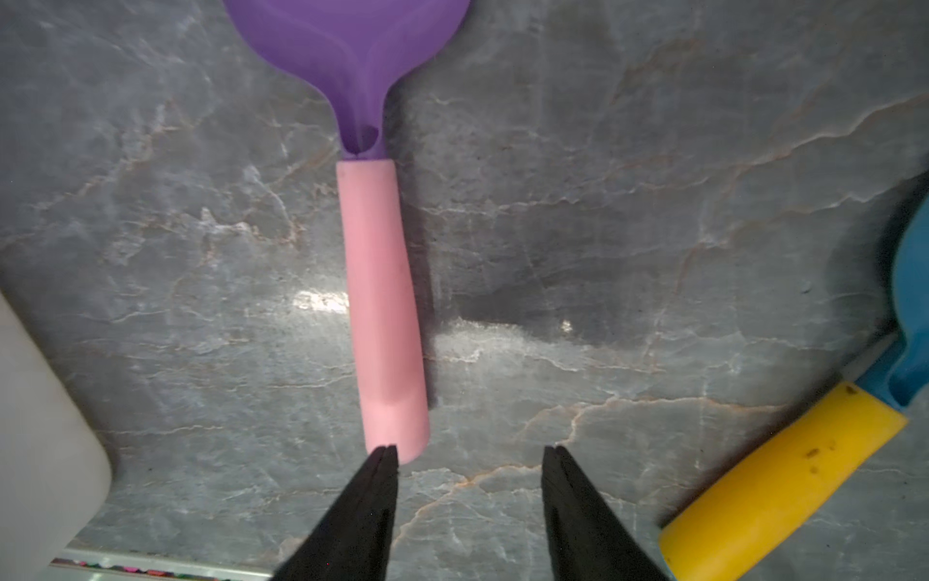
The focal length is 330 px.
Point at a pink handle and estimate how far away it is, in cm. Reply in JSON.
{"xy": [382, 303], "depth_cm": 10.6}
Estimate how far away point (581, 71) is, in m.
0.095
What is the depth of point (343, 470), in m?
0.159
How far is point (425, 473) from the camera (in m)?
0.156
